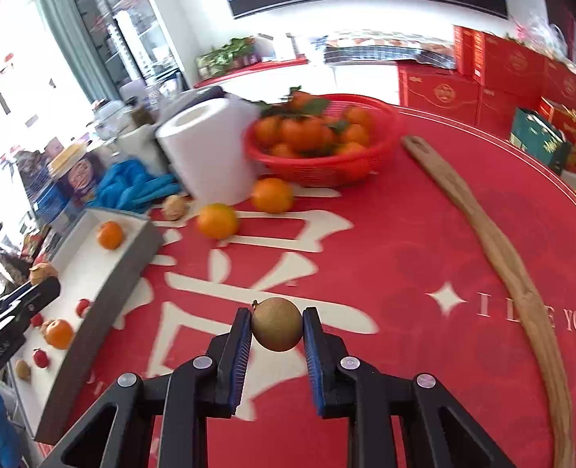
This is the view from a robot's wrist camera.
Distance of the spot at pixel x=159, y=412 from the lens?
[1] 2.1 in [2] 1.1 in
[1]
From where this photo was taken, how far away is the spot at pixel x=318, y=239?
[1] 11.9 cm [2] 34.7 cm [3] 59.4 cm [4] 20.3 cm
[4]
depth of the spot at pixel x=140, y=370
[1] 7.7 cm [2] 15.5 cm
[2]
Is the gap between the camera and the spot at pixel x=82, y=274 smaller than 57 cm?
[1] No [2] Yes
[2]
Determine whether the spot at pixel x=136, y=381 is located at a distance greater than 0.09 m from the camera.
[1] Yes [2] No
[2]
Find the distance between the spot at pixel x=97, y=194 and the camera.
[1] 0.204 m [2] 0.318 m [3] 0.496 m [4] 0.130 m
[2]
